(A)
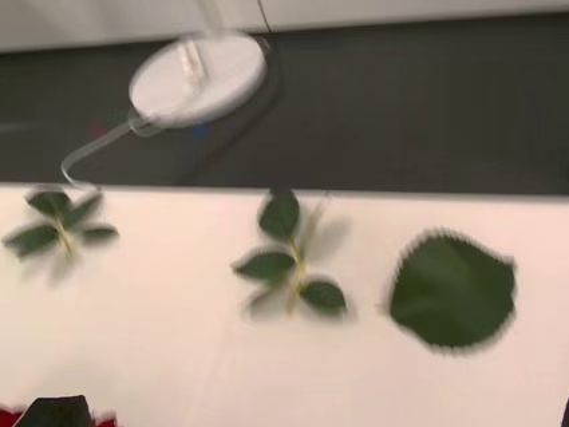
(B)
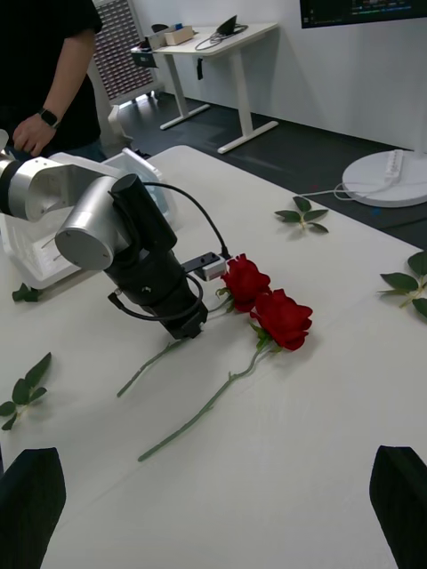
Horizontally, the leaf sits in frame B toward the left.
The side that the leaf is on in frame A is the right.
